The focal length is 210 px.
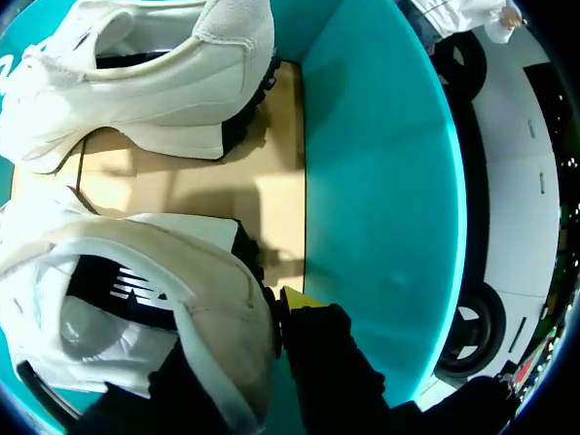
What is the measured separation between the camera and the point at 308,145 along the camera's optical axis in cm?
17.4

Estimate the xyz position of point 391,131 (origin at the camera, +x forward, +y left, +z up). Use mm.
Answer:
(87, -51, 42)

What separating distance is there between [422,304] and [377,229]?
0.150 feet

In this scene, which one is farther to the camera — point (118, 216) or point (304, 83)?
point (304, 83)

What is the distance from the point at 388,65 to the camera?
0.256ft

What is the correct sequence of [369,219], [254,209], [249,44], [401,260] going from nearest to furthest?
[249,44], [401,260], [369,219], [254,209]

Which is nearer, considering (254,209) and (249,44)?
(249,44)

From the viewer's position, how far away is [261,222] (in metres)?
0.17

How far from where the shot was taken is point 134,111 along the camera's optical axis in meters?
0.07

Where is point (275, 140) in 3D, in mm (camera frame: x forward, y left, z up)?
(171, 12, 67)

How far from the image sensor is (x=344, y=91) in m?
0.12

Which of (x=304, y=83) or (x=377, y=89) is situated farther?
(x=304, y=83)

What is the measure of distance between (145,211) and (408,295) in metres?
0.18

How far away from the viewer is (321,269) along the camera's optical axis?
0.15 metres

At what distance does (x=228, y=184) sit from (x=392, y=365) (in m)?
0.17

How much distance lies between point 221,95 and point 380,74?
0.09 meters

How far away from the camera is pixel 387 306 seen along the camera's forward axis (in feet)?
0.29

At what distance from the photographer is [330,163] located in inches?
5.59

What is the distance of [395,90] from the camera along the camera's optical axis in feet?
0.26

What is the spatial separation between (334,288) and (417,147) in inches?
4.06

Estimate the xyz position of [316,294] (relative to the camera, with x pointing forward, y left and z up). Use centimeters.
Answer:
(15.7, -2.2, -6.2)

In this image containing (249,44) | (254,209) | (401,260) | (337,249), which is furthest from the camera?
(254,209)

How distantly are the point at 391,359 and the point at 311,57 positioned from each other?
24.2 cm
